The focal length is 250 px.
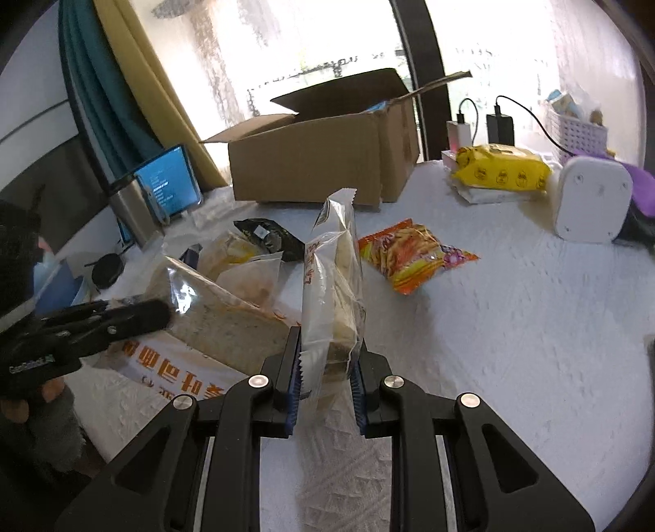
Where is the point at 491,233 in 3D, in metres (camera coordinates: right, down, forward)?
(0.181, -0.037, 0.228)

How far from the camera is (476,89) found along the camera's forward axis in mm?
1209

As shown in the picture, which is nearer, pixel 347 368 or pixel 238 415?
pixel 238 415

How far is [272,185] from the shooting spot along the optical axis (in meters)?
0.365

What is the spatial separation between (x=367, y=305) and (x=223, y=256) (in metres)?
0.177

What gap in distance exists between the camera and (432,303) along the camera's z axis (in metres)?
0.191

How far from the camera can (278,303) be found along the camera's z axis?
0.783 feet

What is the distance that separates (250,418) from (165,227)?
0.587 meters

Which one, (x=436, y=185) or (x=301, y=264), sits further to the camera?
(x=436, y=185)

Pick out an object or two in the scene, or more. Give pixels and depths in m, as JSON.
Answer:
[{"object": "yellow pack", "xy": [499, 167], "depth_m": 0.226}, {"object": "white-covered table", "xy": [532, 328], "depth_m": 0.138}, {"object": "cardboard box", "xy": [324, 164], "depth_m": 0.306}, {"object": "orange snack bag", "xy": [413, 258], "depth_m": 0.178}, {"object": "tablet", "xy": [171, 180], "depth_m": 0.504}]

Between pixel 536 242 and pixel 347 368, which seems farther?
pixel 536 242

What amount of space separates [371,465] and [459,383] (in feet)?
0.249

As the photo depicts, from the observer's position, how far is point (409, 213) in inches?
11.79

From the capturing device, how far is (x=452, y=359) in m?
0.150

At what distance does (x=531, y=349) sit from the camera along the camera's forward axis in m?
0.127

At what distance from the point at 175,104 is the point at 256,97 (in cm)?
161.1

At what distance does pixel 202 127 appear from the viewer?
1472 millimetres

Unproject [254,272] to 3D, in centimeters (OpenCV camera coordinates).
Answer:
(-6.5, 0.4, 22.9)
